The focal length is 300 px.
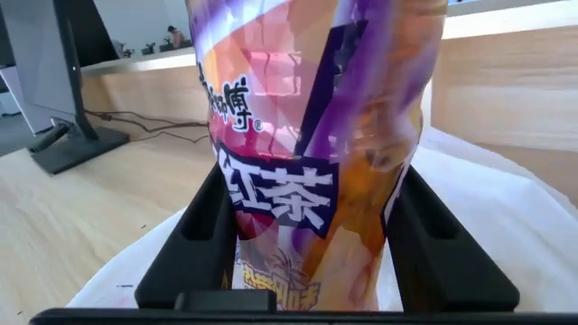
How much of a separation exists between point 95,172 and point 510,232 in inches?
24.08

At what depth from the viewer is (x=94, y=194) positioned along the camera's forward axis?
18.16 inches

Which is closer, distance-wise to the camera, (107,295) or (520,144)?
(107,295)

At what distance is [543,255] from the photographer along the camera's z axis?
5.81 inches

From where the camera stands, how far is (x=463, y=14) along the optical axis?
9.41 inches

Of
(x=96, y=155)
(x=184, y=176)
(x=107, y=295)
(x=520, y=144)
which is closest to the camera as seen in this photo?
(x=107, y=295)

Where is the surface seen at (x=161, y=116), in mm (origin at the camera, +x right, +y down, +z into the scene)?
(-338, -127, 796)

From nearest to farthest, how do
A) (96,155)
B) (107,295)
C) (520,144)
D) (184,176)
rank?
(107,295)
(520,144)
(184,176)
(96,155)

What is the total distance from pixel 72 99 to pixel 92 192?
181 mm

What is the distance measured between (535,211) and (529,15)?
0.526 ft

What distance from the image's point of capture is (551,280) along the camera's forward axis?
0.473ft

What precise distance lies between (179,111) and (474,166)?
2.235 feet

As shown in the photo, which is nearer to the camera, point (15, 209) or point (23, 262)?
point (23, 262)

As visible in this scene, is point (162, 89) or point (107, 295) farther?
point (162, 89)

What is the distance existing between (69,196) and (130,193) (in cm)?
12.9

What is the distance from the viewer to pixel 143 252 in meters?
0.18

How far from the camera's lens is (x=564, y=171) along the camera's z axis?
283 millimetres

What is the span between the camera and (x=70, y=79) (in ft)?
1.66

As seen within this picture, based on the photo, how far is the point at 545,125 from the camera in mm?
301

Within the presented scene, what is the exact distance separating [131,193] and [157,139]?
0.22 meters

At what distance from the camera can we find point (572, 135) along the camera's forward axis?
295mm

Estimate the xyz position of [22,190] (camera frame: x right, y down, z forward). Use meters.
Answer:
(-0.493, 0.052, 0.550)

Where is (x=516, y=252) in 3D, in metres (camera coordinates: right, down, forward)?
(0.126, 0.049, 0.160)
